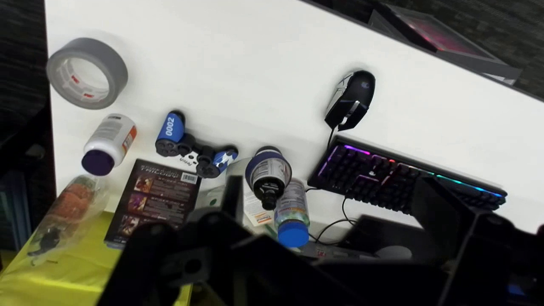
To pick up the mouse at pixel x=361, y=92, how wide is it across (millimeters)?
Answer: Around 64mm across.
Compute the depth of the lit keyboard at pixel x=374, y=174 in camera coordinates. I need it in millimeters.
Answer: 652mm.
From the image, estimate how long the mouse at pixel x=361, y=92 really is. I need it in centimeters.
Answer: Probably 11.2cm.
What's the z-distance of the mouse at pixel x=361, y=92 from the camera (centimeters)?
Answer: Its depth is about 51.3cm.
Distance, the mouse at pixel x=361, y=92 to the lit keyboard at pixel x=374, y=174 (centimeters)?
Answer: It's about 21.1cm.
